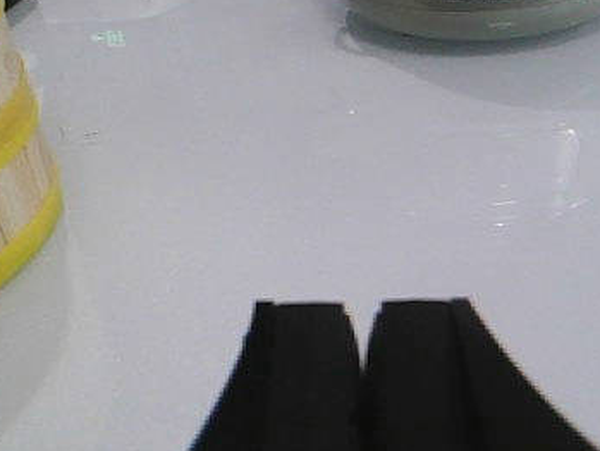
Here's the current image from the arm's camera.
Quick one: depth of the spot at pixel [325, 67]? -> The spot at pixel [325, 67] lies at roughly 593 millimetres from the camera.
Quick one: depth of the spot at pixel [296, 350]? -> The spot at pixel [296, 350] lies at roughly 106 millimetres from the camera.
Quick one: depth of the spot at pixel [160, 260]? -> The spot at pixel [160, 260] lies at roughly 427 millimetres from the camera.
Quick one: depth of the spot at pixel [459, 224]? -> The spot at pixel [459, 224] lies at roughly 420 millimetres from the camera.
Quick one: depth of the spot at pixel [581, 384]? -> The spot at pixel [581, 384] lies at roughly 327 millimetres from the camera.
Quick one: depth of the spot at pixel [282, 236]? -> The spot at pixel [282, 236] lies at roughly 430 millimetres from the camera.
